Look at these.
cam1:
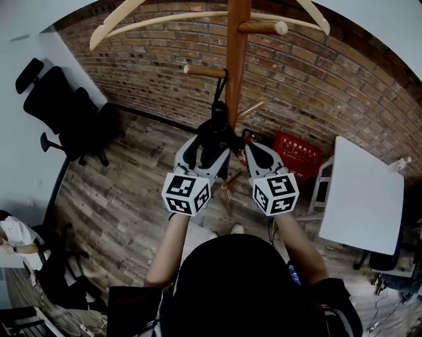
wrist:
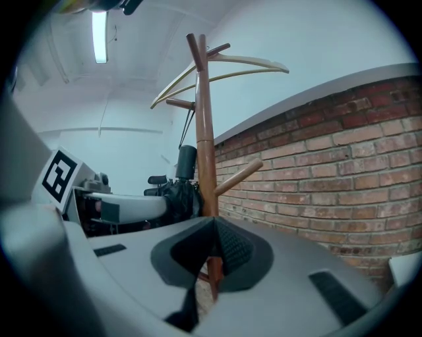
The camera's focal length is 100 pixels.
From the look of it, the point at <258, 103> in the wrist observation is 38 cm from the camera.
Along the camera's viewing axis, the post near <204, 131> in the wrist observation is 17 cm out.
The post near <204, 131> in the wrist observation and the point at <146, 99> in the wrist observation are 250 cm apart.
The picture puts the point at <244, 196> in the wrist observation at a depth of 63 cm.
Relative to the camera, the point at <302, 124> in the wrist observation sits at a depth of 34 cm.
